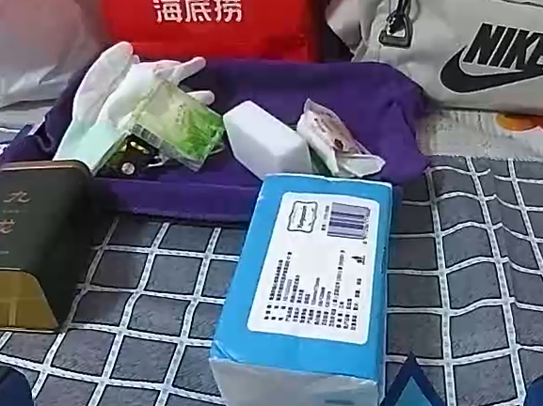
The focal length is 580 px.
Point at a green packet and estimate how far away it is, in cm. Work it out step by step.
Pixel: (170, 120)
Endpoints: (143, 100), (214, 150)
Apparent span = √((214 - 143)² + (150 - 100)²) = 87 px
Physical span ≈ 7.5 cm
Depth = focal length · physical span / apparent span = 580 · 7.5 / 87 = 50.0 cm
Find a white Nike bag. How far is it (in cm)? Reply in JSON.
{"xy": [494, 18], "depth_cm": 50.8}
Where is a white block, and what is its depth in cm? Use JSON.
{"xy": [264, 146], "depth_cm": 44.2}
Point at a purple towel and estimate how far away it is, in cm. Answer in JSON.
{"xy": [379, 103], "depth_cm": 53.1}
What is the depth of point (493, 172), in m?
0.487
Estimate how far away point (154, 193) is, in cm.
43.3
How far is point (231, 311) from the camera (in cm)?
31.1
